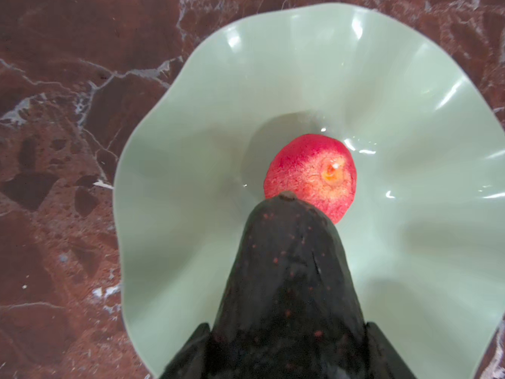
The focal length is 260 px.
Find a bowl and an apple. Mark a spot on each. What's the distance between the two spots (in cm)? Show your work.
Bowl: pixel (329, 69), depth: about 15.3 cm
Apple: pixel (311, 169), depth: about 14.5 cm
Difference across the image: about 5.8 cm
Depth difference = 15.3 - 14.5 = 0.8 cm
Straight-line distance = sqrt(difference across the image^2 + depth difference^2) = sqrt(5.8^2 + 0.8^2) = 5.9 cm
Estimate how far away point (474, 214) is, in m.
0.17
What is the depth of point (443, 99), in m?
0.15
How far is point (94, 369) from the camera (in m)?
0.17
